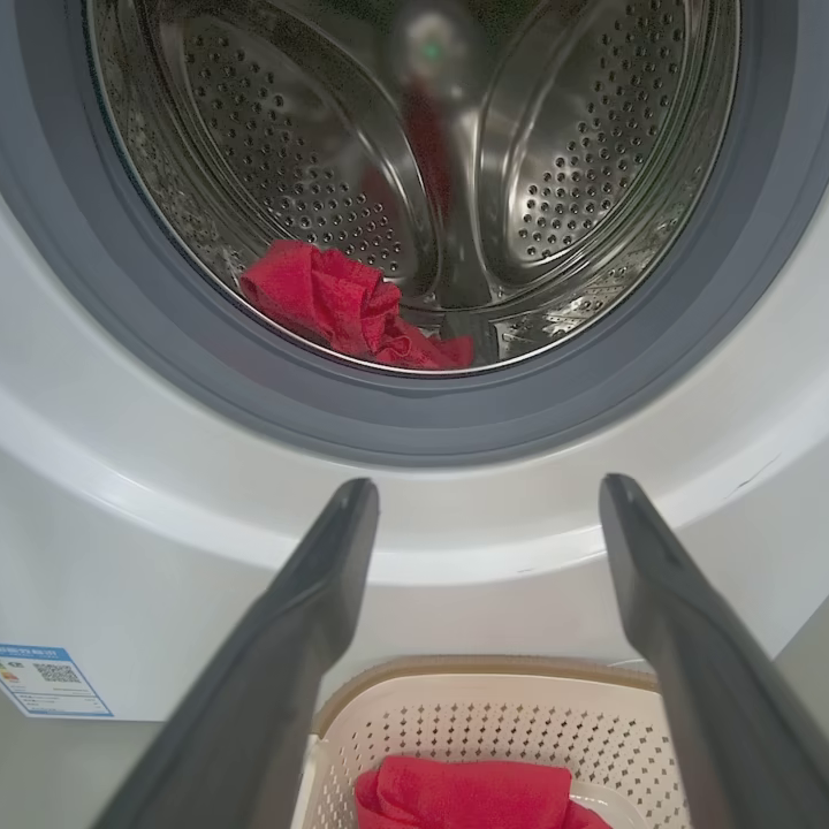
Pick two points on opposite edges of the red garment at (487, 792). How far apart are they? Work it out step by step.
Real span ~ 15.3 cm
Endpoints: (355, 792), (568, 792)
Span in pixels = 568 - 355 = 213 px
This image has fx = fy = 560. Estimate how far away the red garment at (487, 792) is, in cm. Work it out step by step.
Distance from the camera = focal length * real span / span in pixels = 560 * 15.3 / 213 = 40.2 cm
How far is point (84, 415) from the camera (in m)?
0.268
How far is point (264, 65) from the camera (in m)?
0.429
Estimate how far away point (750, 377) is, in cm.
28.0
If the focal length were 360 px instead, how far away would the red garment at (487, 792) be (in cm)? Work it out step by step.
Distance from the camera = focal length * real span / span in pixels = 360 * 15.3 / 213 = 25.9 cm
